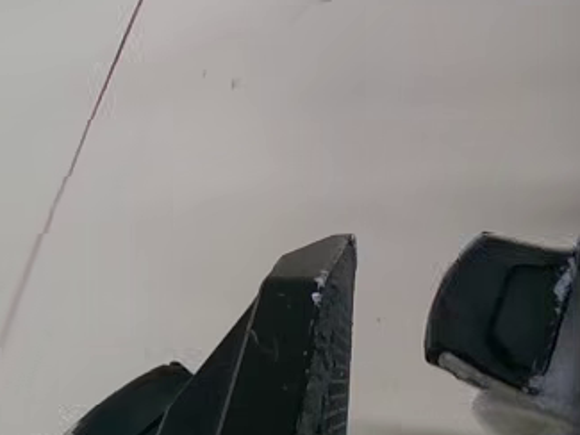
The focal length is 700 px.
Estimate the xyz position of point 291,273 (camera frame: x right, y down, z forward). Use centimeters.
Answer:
(0.0, 0.7, 8.5)

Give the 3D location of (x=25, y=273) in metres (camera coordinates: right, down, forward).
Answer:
(-0.069, 0.015, 0.200)

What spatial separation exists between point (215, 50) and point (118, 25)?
0.041m

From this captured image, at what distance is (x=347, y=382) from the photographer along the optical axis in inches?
3.72

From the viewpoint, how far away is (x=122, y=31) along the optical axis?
235mm

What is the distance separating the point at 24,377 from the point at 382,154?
10.4cm

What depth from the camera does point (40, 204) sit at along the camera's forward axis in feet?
0.691

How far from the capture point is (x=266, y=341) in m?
0.073

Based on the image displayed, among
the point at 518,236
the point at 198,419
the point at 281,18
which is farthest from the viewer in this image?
the point at 281,18

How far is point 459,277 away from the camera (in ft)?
0.336

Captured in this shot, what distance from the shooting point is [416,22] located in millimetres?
192

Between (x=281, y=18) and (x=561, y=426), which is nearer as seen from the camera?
(x=561, y=426)

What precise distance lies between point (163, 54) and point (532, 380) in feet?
0.539

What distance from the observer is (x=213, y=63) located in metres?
0.213

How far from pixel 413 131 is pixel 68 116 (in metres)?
0.109

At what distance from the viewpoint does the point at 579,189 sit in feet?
0.491

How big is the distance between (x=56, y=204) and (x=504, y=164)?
0.410 feet

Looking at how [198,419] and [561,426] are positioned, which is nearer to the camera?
[198,419]

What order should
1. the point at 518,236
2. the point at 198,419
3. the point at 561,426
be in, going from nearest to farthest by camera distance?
the point at 198,419
the point at 561,426
the point at 518,236

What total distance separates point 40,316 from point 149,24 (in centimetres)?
9.8

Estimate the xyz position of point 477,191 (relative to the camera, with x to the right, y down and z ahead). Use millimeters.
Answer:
(43, -6, 159)

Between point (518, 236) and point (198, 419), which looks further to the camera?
point (518, 236)

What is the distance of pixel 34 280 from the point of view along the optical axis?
19.7cm
